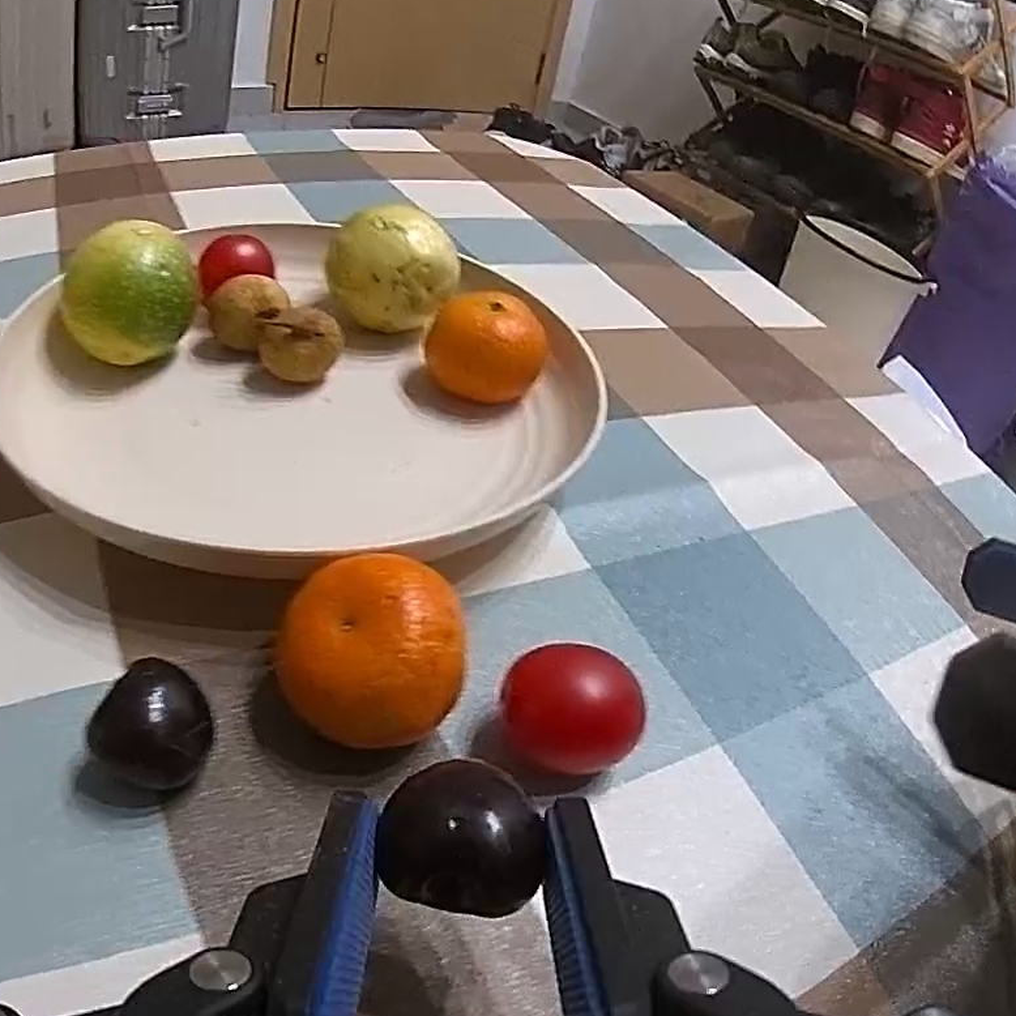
(1) A robot computes the horizontal offset from the red tomato at (572, 708) to the green-yellow fruit at (129, 284) in image pixels, with x increasing rightward. Is that offset positive or negative?
Solution: Negative
(2) Sweeping a sheet leftward across the whole view, which ends up covered last: the green-yellow fruit at (129, 284) or the red tomato at (572, 708)?
Solution: The green-yellow fruit
(3) With 12 o'clock as straight ahead, which is closer to the direction of the shoe rack at (993, 89) for a viewer at the camera looking where it looks: 9 o'clock or 3 o'clock?
Solution: 3 o'clock
(4) To drag the shoe rack at (993, 89) away from the centre of the photo, which way should it be pulled, right or left?
Solution: Right
